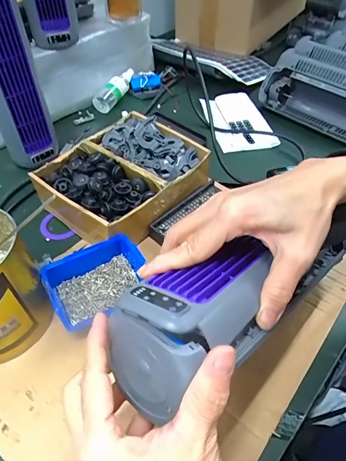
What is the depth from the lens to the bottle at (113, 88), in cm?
74.2
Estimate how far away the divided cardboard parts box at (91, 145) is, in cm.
51.7
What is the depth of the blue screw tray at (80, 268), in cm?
41.9
